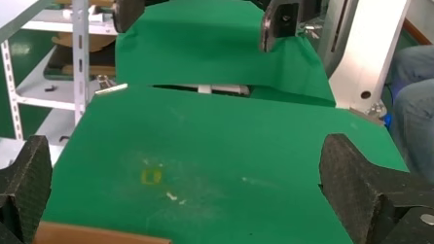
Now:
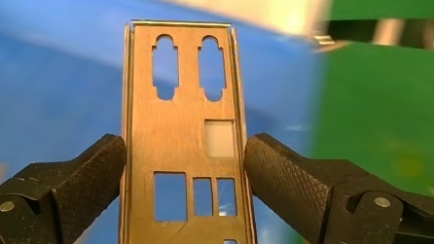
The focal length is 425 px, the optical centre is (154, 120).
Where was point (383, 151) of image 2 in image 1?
[133, 165]
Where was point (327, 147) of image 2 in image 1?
[84, 164]
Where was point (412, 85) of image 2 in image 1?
[170, 116]
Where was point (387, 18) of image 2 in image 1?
[194, 84]
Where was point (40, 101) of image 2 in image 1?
out of view
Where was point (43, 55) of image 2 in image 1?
out of view
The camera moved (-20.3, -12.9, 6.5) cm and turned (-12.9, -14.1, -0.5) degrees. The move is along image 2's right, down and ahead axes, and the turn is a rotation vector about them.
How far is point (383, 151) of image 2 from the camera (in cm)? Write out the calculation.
In image 1: (133, 165)
Lens distortion: small
Corrected for the turn = (133, 165) rotated by (12.9, 14.1, 0.5) degrees = (239, 69)
Parallax in x = 239 - 383 = -144 px
Pixels from centre = 239 - 154 = 85 px
Depth = (focal length * move right - pixels from centre * move ahead) / parallax = (425 * (-20.3) - 85 * 6.5) / (-144) = (-8627.5 - 552.5) / (-144) = -9180 / (-144) = 63.8 cm
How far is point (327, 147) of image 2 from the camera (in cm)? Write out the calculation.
In image 1: (84, 164)
Lens distortion: small
Corrected for the turn = (84, 164) rotated by (12.9, 14.1, 0.5) degrees = (190, 67)
Parallax in x = 190 - 327 = -137 px
Pixels from centre = 190 - 154 = 36 px
Depth = (focal length * move right - pixels from centre * move ahead) / parallax = (425 * (-20.3) - 36 * 6.5) / (-137) = (-8627.5 - 234) / (-137) = -8861.5 / (-137) = 64.7 cm
